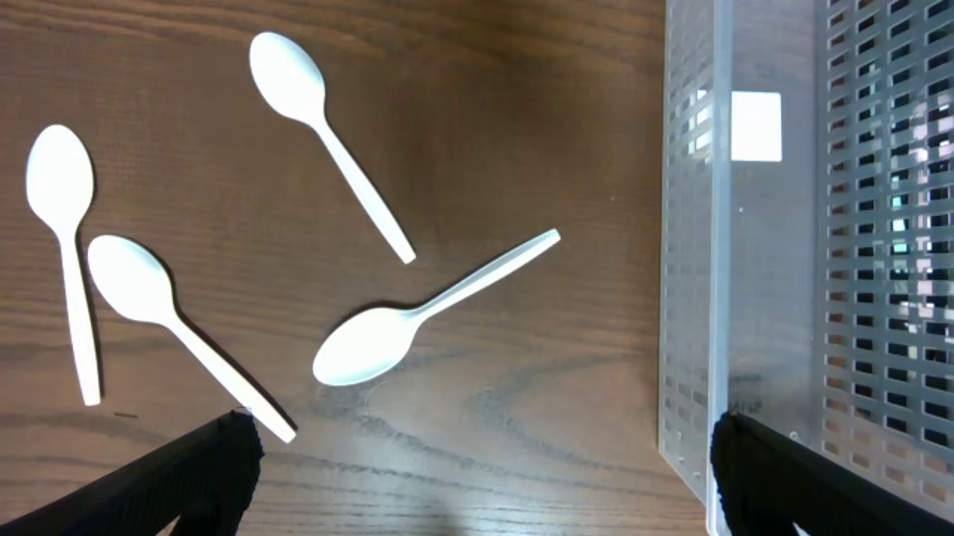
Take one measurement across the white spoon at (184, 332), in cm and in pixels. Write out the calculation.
Real span ≈ 16.9 cm
Opposite edges: (92, 240), (292, 439)
Span in the image = sqrt((292 - 92)^2 + (439 - 240)^2) = 282 px
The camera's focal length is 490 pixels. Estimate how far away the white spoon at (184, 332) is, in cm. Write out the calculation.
Distance from the camera = focal length * real span / span in the image = 490 * 16.9 / 282 = 29.4 cm
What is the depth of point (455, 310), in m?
0.301
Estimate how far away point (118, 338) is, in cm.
28.8
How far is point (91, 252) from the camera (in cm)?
28.8
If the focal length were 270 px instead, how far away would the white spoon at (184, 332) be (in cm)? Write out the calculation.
Distance from the camera = focal length * real span / span in the image = 270 * 16.9 / 282 = 16.2 cm
